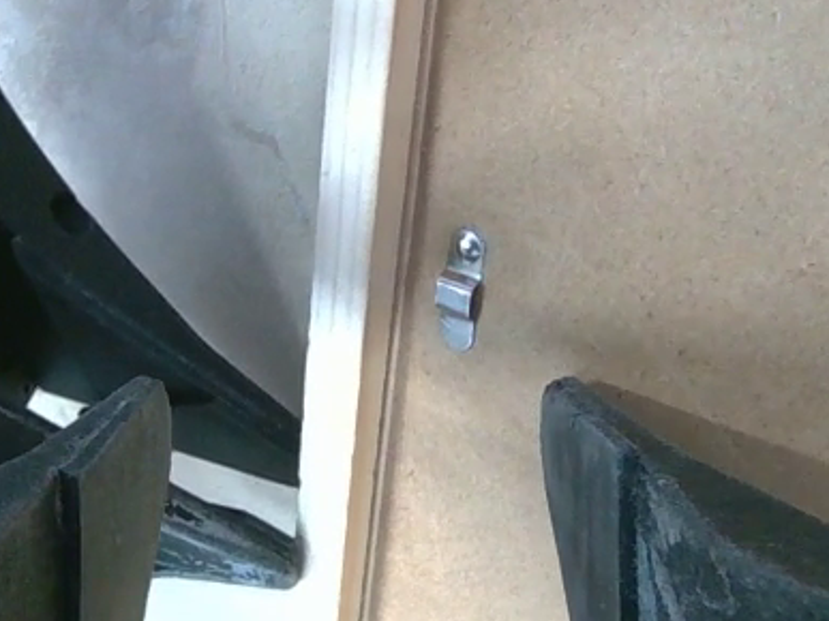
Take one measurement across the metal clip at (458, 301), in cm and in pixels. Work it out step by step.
Actual span ≈ 2.2 cm
Edges: (455, 349), (463, 230)
Span in pixels = √((463 - 455)² + (349 - 230)²) = 119 px
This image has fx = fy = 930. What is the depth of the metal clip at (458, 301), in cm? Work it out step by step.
Depth = focal length × actual span / span in pixels = 930 × 2.2 / 119 = 17.2 cm
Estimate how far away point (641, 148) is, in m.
0.138
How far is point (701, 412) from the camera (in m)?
0.139
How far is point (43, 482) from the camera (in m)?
0.097
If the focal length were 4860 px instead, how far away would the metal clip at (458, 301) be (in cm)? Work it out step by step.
Depth = focal length × actual span / span in pixels = 4860 × 2.2 / 119 = 89.8 cm
